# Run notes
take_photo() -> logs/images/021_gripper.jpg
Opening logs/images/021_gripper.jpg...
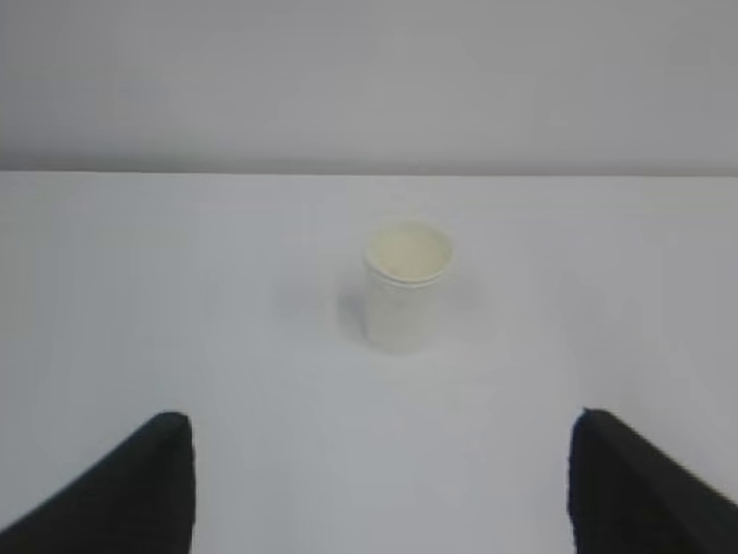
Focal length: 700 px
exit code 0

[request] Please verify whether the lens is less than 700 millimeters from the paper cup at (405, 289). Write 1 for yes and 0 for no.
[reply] 1
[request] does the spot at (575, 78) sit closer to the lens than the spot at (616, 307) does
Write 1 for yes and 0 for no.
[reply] 0
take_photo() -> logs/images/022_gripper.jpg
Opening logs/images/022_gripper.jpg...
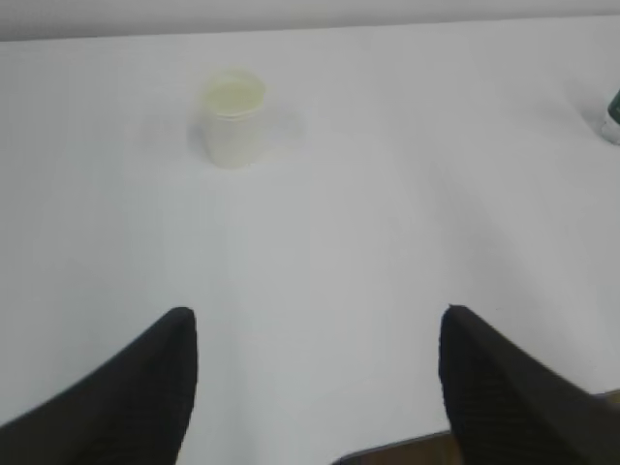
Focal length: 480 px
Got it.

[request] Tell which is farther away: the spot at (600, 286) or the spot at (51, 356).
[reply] the spot at (600, 286)
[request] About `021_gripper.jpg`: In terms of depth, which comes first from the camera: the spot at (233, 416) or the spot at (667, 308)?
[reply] the spot at (233, 416)
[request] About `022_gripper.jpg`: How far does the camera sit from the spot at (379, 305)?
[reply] 438 millimeters
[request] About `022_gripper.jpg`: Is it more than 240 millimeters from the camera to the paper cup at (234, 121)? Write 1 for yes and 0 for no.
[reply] 1
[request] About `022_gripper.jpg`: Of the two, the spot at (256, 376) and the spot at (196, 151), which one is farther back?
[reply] the spot at (196, 151)
